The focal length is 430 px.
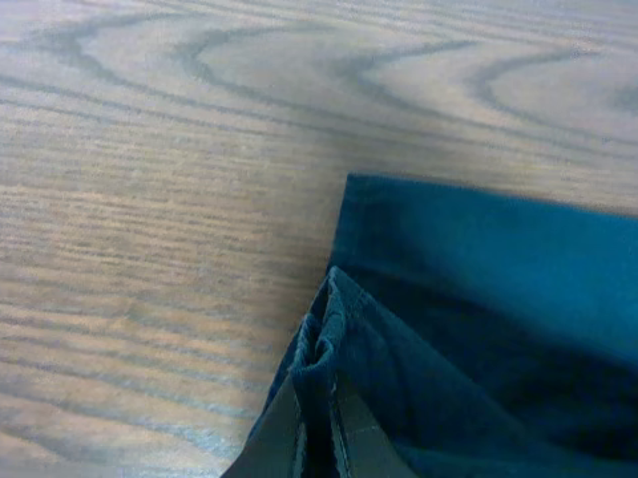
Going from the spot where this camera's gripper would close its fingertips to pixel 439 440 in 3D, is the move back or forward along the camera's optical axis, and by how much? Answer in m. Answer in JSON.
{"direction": "forward", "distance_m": 0.120}

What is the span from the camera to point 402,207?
25.3cm

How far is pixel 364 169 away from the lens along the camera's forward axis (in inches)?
10.58

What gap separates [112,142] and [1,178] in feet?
0.216

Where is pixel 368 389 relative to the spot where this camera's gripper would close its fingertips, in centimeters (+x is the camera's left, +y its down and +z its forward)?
(-2.6, 4.2, 12.1)

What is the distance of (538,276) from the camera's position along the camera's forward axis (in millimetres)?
241

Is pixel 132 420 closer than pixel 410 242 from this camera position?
Yes

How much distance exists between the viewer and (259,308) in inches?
9.23

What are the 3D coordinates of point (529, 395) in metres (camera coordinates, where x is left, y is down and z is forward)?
(-0.109, 0.081, 0.221)

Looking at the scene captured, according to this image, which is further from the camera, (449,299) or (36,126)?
(36,126)

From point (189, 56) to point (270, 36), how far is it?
0.190ft

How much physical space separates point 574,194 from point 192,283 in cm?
24.0

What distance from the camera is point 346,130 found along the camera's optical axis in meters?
0.278

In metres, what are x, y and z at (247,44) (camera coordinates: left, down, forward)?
(0.049, -0.135, 0.299)

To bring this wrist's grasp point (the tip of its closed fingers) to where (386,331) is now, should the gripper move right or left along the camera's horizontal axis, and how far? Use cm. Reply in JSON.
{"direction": "right", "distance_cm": 3.6}

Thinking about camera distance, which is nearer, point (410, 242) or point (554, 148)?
point (410, 242)

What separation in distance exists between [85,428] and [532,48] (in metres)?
0.370

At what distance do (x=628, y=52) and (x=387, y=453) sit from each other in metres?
0.377

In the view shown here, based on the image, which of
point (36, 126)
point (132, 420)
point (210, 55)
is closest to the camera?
point (132, 420)

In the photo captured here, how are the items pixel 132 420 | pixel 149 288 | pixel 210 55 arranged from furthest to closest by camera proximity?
1. pixel 210 55
2. pixel 149 288
3. pixel 132 420

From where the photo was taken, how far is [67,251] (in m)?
0.240

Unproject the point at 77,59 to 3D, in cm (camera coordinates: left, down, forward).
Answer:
(16.2, -12.1, 28.7)

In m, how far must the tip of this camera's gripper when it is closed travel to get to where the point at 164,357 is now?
0.152

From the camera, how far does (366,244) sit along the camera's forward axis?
0.811 ft

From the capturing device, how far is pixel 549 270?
0.797 ft

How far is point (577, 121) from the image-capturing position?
0.292m

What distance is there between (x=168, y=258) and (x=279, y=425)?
0.627ft
